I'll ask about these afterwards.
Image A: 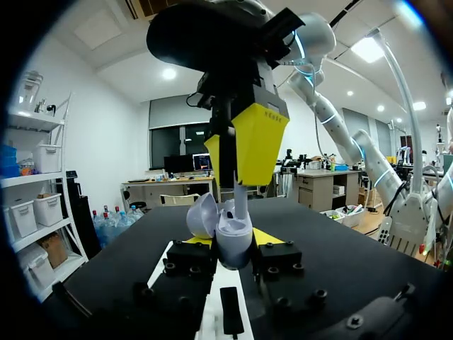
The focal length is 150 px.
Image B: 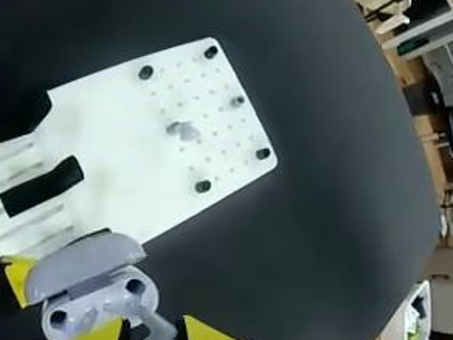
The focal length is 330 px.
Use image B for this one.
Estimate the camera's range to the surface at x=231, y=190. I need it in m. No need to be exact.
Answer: 0.3
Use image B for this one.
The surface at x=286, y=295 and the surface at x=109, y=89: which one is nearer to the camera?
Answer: surface at x=109, y=89
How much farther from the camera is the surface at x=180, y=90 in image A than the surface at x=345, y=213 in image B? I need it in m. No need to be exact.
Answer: 2.1
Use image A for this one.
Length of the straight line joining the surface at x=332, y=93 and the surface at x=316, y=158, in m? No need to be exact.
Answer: 1.6
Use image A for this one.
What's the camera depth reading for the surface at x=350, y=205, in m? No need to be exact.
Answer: 1.7
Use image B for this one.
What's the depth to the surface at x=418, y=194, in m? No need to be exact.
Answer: 0.5
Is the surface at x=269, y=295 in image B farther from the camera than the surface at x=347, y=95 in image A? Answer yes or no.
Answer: No
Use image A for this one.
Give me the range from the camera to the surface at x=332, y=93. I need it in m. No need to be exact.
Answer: 2.4
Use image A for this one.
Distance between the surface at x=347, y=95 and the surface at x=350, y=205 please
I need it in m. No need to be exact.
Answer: 2.5
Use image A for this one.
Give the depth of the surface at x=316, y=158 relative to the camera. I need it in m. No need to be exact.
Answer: 2.4
